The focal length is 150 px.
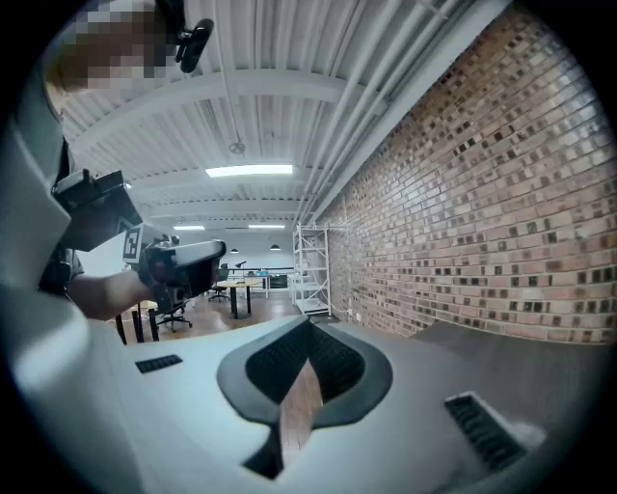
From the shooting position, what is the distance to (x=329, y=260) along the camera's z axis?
10.133 feet

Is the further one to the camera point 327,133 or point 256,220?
point 256,220

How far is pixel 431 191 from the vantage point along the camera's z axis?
33.02 inches

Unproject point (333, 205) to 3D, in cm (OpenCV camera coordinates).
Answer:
(51.4, -71.9, 285.3)

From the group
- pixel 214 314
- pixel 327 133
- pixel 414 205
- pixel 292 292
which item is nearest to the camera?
pixel 414 205

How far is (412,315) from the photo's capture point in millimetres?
983

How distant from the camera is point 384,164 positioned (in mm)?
1329

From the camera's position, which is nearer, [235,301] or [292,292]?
[235,301]

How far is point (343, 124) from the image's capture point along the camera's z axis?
62.11 inches

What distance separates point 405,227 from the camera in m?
1.121

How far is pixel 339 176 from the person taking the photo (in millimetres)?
2525

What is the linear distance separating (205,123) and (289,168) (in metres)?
1.394

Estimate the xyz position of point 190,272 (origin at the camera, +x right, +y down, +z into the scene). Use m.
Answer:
(-0.199, 0.053, 0.204)

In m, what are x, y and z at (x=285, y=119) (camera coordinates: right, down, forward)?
(-0.297, -1.670, 1.619)

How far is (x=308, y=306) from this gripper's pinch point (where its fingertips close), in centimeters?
324.5

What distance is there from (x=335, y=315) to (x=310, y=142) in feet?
10.357

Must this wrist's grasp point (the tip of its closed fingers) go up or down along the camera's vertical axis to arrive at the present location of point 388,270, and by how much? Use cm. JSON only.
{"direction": "down", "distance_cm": 23.8}

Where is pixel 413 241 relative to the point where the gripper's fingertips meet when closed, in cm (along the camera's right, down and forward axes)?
(87.4, -5.1, 93.1)

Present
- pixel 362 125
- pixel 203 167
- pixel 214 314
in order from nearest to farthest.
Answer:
pixel 362 125 → pixel 203 167 → pixel 214 314

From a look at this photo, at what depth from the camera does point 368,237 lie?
5.535 ft

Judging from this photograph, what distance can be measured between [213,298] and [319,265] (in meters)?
3.446

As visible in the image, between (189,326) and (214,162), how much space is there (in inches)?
120.38

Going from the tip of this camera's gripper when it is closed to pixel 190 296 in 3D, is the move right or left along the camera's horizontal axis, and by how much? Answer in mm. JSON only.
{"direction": "left", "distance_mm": 203}

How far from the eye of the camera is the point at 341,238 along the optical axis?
8.081ft

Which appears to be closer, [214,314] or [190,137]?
[190,137]

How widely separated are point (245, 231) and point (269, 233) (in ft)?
2.823

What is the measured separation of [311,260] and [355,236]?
2.318m
